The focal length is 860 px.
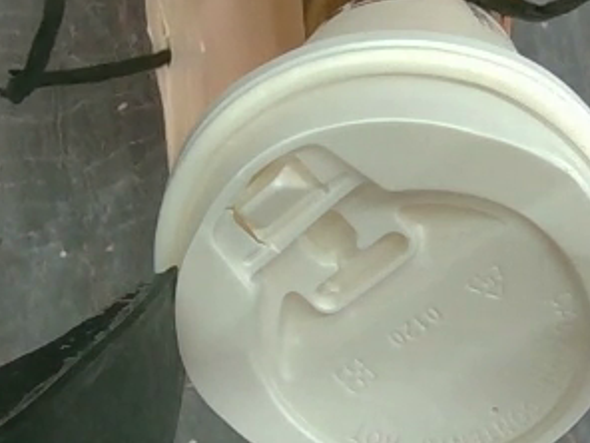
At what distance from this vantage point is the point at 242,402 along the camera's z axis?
0.151 meters

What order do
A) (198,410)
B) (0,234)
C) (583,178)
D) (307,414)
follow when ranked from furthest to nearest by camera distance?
1. (198,410)
2. (0,234)
3. (307,414)
4. (583,178)

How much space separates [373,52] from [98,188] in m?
0.337

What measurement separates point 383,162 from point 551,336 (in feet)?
0.138

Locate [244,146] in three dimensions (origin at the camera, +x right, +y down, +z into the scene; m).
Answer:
(-0.007, -0.012, 0.136)

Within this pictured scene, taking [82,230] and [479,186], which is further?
[82,230]

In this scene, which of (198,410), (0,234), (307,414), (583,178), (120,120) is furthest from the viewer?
(198,410)

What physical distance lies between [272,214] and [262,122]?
0.014 meters

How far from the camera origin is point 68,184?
0.443 metres

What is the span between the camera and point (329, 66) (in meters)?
0.135

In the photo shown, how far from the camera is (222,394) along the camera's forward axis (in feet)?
0.494

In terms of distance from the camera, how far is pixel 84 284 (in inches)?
17.83

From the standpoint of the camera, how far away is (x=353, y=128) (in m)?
0.129

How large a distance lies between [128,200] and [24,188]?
2.10 inches

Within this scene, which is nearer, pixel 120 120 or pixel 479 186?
pixel 479 186

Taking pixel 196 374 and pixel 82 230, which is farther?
pixel 82 230

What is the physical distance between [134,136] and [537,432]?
0.346 m

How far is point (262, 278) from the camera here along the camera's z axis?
14.2 centimetres

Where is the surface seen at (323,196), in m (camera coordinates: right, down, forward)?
(0.005, -0.004, 0.135)

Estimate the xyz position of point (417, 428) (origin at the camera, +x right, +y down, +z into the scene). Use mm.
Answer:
(22, 36, 151)

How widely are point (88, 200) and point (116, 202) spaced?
0.015m

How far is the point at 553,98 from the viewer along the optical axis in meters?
0.132

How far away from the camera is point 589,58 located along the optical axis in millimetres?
695
